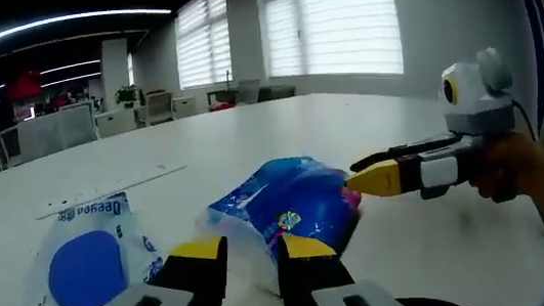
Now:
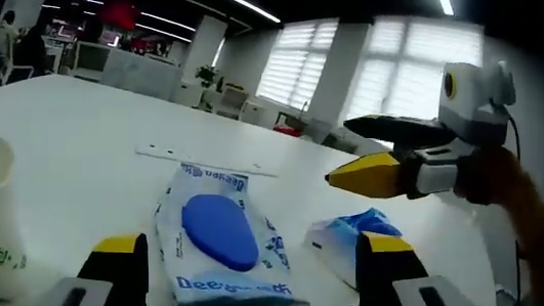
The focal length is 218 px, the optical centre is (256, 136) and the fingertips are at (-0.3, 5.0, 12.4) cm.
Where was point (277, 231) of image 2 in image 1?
[156, 251]
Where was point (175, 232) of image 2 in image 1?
[40, 297]
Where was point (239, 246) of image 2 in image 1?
[101, 289]
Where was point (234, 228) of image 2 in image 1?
[101, 267]
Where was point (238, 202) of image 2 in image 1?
[114, 229]
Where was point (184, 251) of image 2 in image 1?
out of view
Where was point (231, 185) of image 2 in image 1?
[106, 213]
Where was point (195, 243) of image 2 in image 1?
[58, 302]
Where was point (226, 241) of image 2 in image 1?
[88, 288]
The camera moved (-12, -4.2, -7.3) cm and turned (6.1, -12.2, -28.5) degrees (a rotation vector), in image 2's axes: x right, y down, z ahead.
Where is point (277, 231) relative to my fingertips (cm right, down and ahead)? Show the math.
Match in image 1: (156, 251)
Lens distortion: too large to triangulate
Depth by eye ≈ 24.1 cm
Right of the camera ≈ 2.4 cm
Down from the camera ≈ 11.4 cm
From the fingertips = (right, down, depth) - fingertips = (2.4, 11.4, 24.1) - (-0.3, 5.0, 12.4) = (2.7, 6.4, 11.7) cm
Between the fingers? no
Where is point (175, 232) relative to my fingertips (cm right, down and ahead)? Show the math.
Match in image 1: (40, 297)
Lens distortion: too large to triangulate
Depth by eye ≈ 16.3 cm
Right of the camera ≈ -6.9 cm
Down from the camera ≈ 8.2 cm
From the fingertips = (right, down, depth) - fingertips = (-6.9, 8.2, 16.3) - (-0.3, 5.0, 12.4) = (-6.6, 3.2, 3.9) cm
Between the fingers? no
